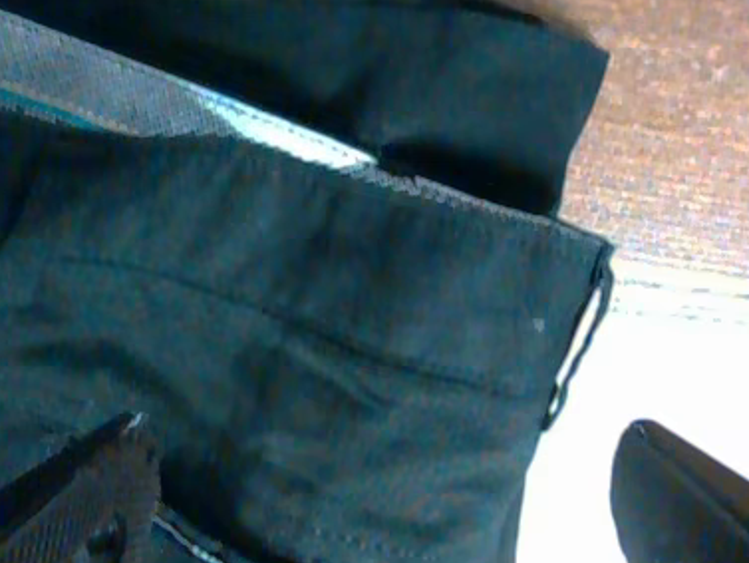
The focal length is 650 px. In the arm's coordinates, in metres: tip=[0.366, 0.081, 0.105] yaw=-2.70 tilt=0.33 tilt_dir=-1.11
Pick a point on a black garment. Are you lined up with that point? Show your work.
Black garment: at (34, 273)
Where the gripper would land: (386, 312)
Offset right in the image ≈ -0.102 m
Offset up in the image ≈ 0.007 m
Image right, in the arm's axes = (cos(yaw), sin(yaw)) = (cos(-2.70), sin(-2.70)) = (-0.904, -0.427)
Image up, in the arm's axes = (-sin(yaw), cos(yaw)) = (0.427, -0.904)
Move = offset right * image right + offset up * image up = -0.102 * (-0.904, -0.427) + 0.007 * (0.427, -0.904) = (0.095, 0.037) m
Target = tip + move = (0.366, 0.081) + (0.095, 0.037) = (0.461, 0.118) m
Length of the move = sqrt(0.095^2 + 0.037^2) = 0.102 m
Lined up (within 0.02 m)? 0.102 >= 0.02, so no
